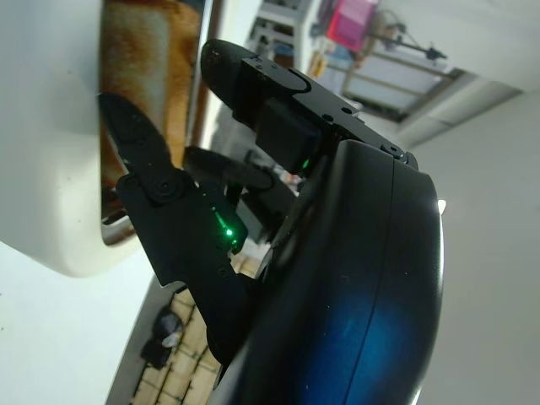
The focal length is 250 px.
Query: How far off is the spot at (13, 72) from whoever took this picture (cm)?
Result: 7.3 cm.
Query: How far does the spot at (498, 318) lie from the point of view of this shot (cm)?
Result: 204.1 cm.
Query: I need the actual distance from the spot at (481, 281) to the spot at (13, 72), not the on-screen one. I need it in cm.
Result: 315.5 cm.
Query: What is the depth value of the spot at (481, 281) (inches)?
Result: 90.8 in.
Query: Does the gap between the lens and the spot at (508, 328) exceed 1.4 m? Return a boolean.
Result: True
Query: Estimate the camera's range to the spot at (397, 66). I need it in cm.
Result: 324.1 cm.
